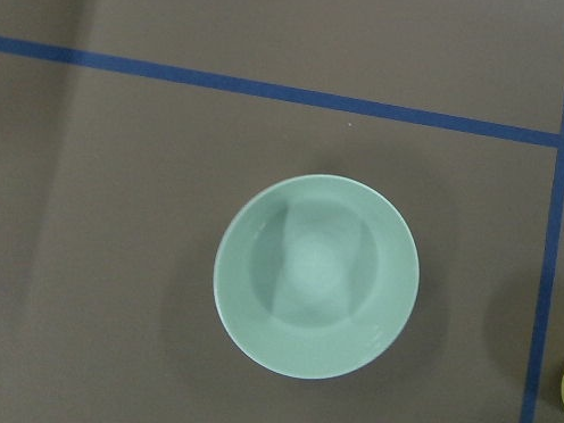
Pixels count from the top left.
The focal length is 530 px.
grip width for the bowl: 4.7 inches.
